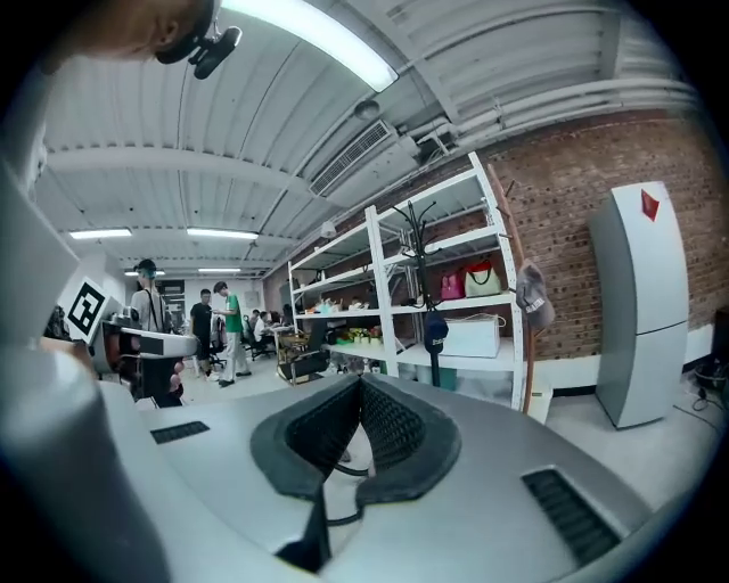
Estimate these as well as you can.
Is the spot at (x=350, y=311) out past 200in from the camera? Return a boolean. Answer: False
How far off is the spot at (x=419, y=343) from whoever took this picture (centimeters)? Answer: 172.8cm.
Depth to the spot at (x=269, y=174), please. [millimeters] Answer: 1818mm.
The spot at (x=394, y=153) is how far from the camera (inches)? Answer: 60.4in.
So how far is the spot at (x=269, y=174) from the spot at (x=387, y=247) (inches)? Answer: 72.0in.
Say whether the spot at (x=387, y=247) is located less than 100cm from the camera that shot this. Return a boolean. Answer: False
